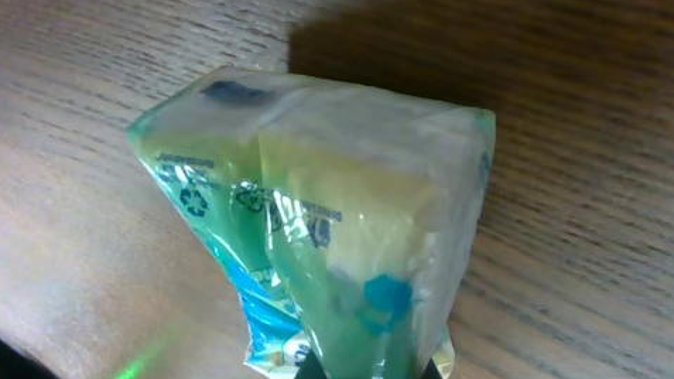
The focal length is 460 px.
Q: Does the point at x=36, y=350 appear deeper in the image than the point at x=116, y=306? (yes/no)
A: Yes
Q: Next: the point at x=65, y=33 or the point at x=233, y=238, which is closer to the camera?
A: The point at x=233, y=238
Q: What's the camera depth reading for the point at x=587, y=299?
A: 8.2 centimeters
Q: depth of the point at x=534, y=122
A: 7.0 centimeters
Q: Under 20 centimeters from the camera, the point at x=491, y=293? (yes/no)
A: Yes
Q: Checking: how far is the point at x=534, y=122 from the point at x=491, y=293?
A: 4.0 centimeters
